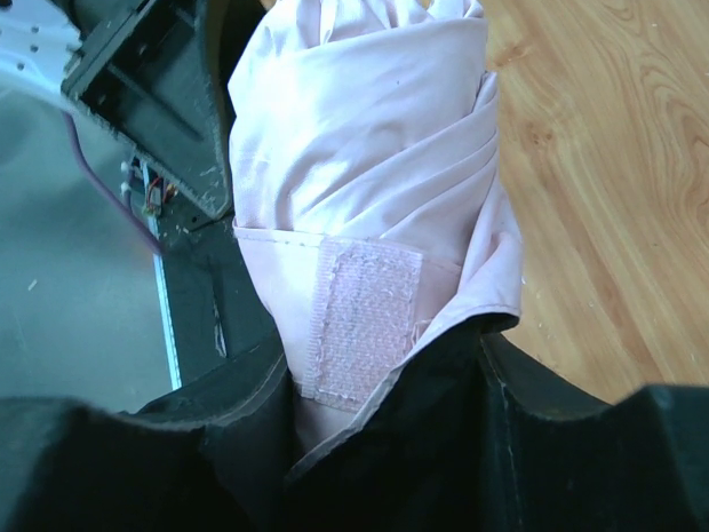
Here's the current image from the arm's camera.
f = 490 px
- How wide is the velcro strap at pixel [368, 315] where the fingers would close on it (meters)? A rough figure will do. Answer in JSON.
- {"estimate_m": 0.02}
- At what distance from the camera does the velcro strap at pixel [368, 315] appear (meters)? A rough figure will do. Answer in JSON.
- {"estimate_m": 0.09}
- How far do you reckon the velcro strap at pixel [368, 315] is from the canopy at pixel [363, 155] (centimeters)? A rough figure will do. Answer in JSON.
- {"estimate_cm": 3}
